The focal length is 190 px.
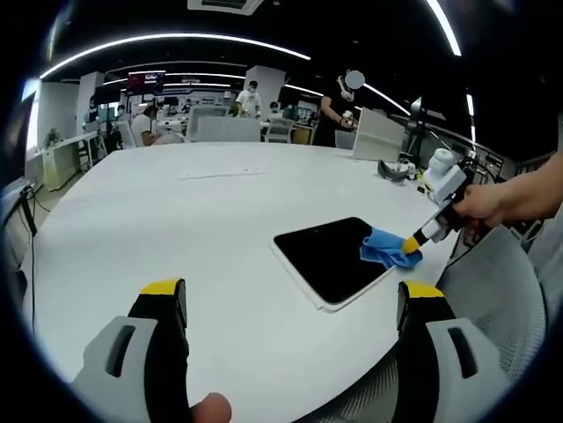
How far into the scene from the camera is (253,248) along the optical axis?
30.9 cm

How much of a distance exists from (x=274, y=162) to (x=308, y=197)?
0.373m

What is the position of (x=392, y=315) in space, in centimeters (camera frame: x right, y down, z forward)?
(15.1, 15.6, 20.8)

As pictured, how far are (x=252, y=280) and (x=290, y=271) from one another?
2.36 inches

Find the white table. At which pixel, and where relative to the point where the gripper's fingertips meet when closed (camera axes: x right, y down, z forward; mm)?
(177, 219), offset (-232, -26, 216)

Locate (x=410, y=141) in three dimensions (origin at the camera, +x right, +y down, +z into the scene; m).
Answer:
(1.431, -0.785, 1.767)

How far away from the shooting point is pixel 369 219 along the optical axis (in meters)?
0.465

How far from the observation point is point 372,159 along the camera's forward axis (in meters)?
1.369

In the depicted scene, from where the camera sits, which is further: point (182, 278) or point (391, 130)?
point (391, 130)

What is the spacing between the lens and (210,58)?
347.1cm

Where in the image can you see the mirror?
(330, 256)

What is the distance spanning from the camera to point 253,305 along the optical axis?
21.1 cm

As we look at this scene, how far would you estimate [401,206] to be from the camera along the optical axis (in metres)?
0.595

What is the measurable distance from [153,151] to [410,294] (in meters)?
1.223

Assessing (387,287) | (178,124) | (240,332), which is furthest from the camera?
(178,124)

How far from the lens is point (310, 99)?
15.938ft

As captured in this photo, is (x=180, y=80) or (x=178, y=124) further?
(x=180, y=80)

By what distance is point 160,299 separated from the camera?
70 mm

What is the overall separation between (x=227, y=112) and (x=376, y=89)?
167.83 inches
